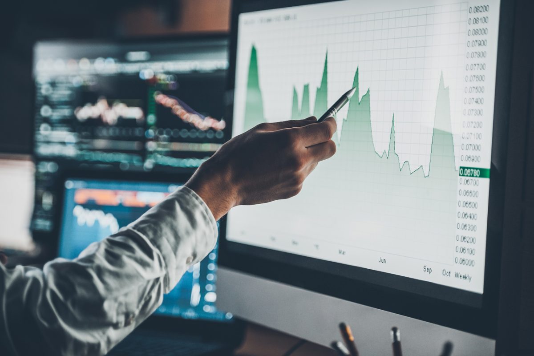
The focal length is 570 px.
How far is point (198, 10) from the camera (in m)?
1.546
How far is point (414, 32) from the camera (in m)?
0.657
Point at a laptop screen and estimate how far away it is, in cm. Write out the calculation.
Pixel: (120, 211)
Endpoints: (66, 181), (230, 317)
Apparent span = √((230 - 66)² + (317 - 181)²) = 213 px
Real span ≈ 36.4 cm
Depth = focal length · real span / apparent span = 570 · 36.4 / 213 = 97.4 cm
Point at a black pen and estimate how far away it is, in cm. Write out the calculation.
Pixel: (338, 105)
Endpoints: (317, 122), (355, 88)
Apparent span = √((355 - 317)² + (122 - 88)²) = 51 px
Real span ≈ 6.1 cm
Depth = focal length · real span / apparent span = 570 · 6.1 / 51 = 68.2 cm
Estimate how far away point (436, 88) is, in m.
0.639
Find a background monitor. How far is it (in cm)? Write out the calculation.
Pixel: (123, 110)
Endpoints: (35, 148), (226, 68)
Apparent span = √((226 - 35)² + (148 - 68)²) = 207 px
Real span ≈ 46.3 cm
Depth = focal length · real span / apparent span = 570 · 46.3 / 207 = 127.5 cm
